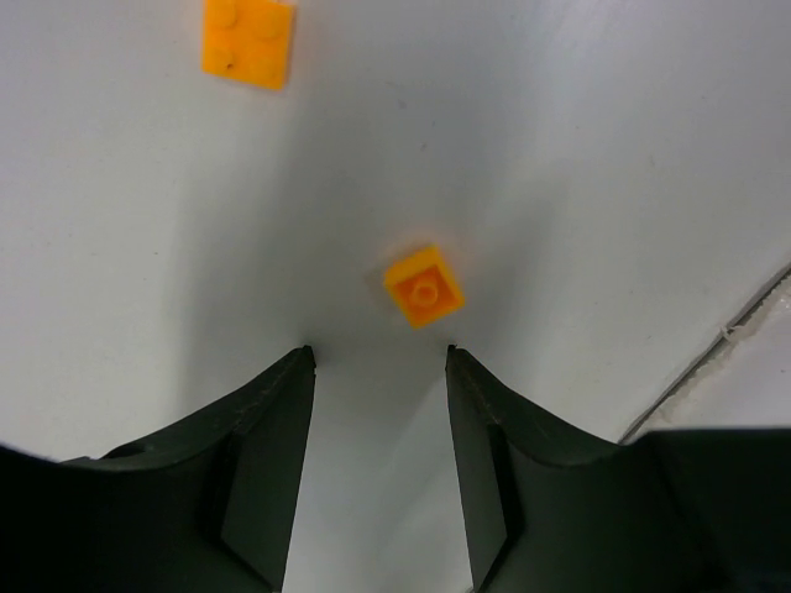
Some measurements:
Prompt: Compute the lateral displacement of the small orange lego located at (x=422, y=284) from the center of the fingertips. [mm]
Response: 13 mm right

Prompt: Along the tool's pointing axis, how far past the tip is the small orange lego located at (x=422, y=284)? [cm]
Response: 0.5 cm

